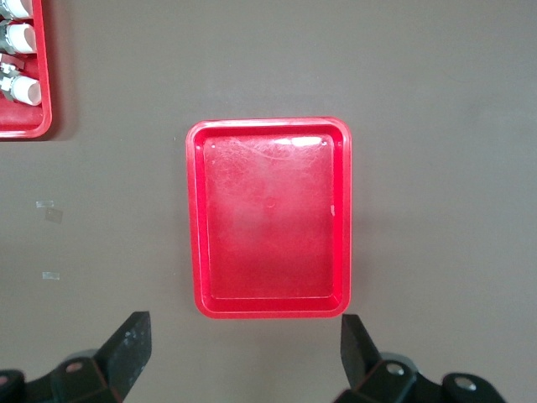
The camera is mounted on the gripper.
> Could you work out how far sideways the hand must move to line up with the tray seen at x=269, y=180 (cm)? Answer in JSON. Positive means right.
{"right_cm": 1.3}
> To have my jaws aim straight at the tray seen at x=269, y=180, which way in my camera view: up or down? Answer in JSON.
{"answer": "up"}
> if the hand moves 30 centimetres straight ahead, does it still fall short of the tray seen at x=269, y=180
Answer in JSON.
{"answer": true}
